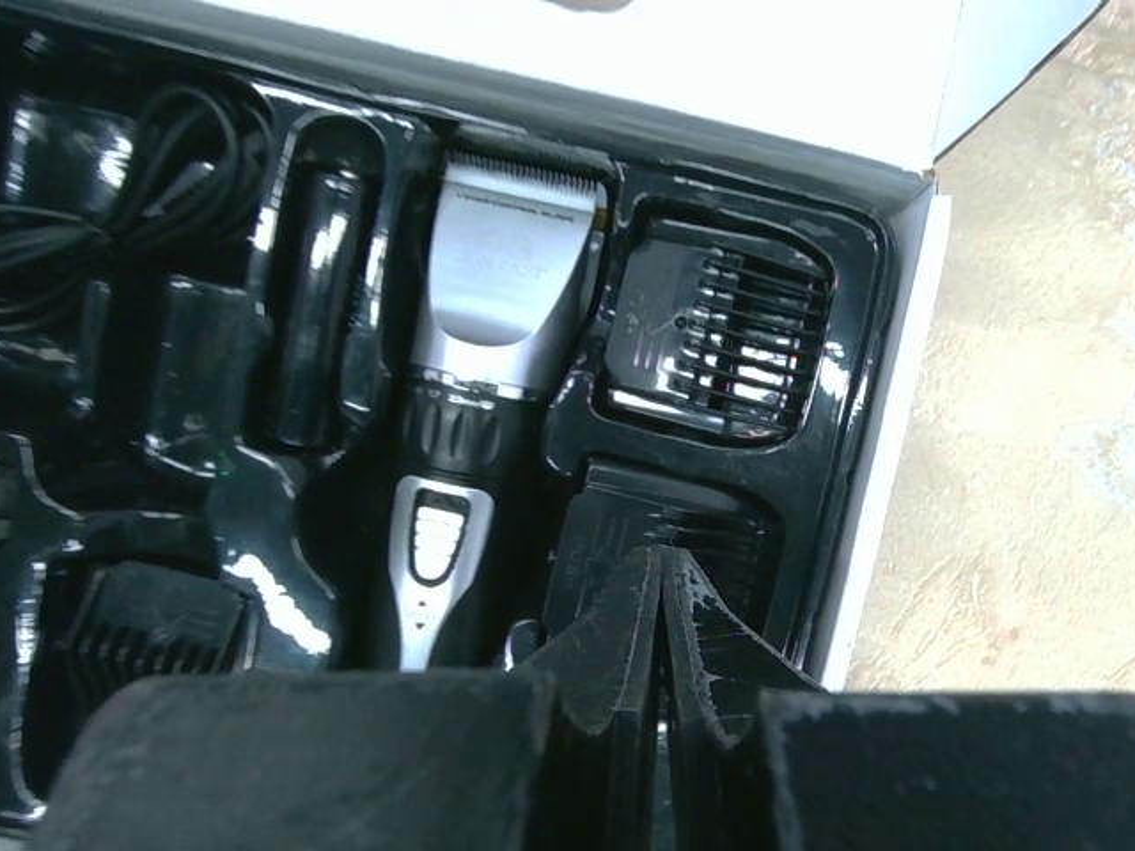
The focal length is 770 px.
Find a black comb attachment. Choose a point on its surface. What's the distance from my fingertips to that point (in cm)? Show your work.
Where the fingertips would meet: at (662, 573), depth ≈ 14.8 cm
Black comb attachment: at (164, 619), depth ≈ 19.2 cm
Ahead = object depth - fingertip depth = 19.2 - 14.8 = 4.4 cm
Right of the fingertips ≈ -12.6 cm
Down from the fingertips ≈ 2.0 cm
Straight-line distance = sqrt(ahead^2 + right^2 + down^2) = sqrt(4.4^2 + (-12.6)^2 + 2.0^2) = 13.5 cm
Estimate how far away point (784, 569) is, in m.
0.190
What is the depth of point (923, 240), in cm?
17.3
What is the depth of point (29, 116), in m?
0.204
